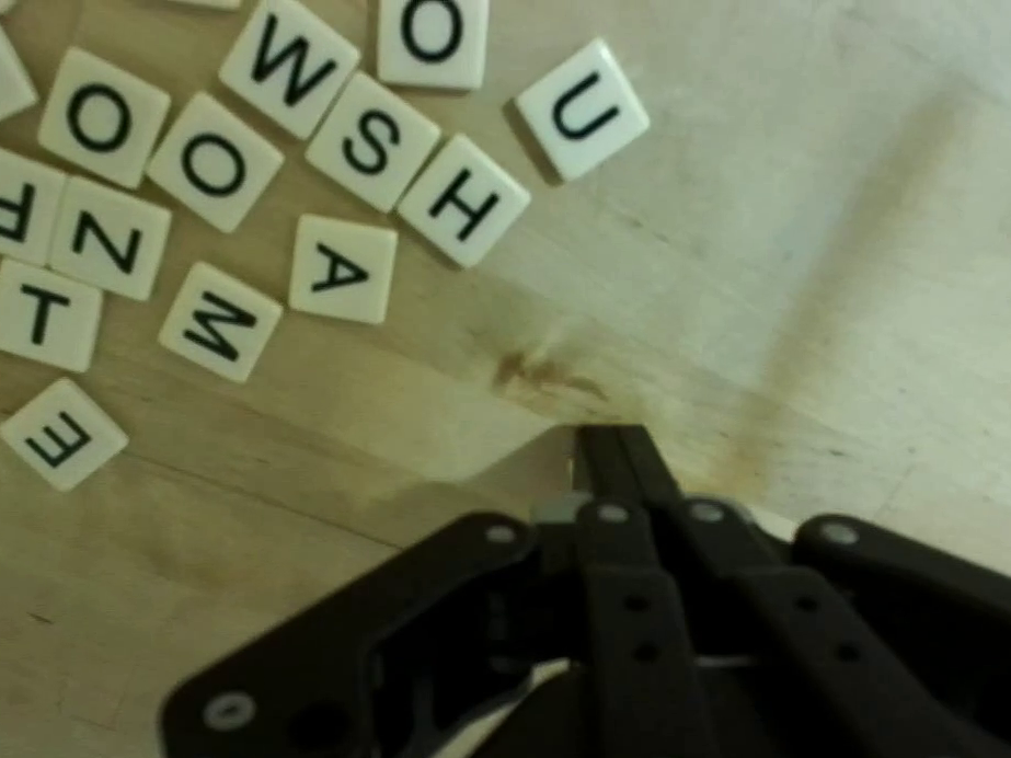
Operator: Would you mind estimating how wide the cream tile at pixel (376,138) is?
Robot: Looks like 1.9 cm.
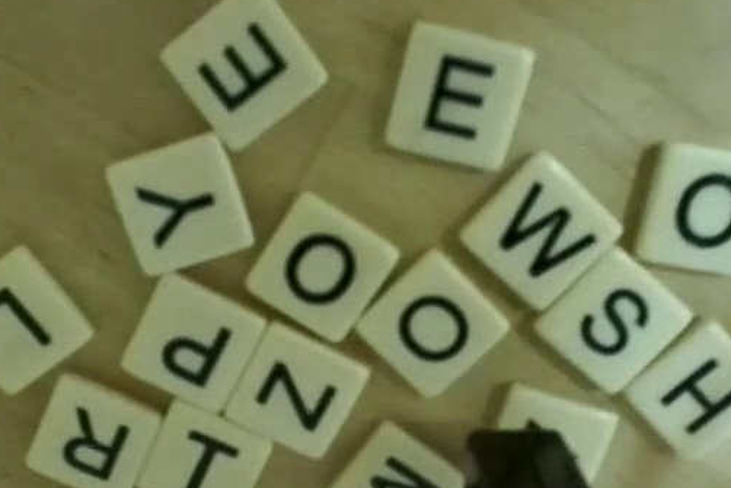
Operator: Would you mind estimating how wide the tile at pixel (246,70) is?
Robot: Looks like 1.9 cm.
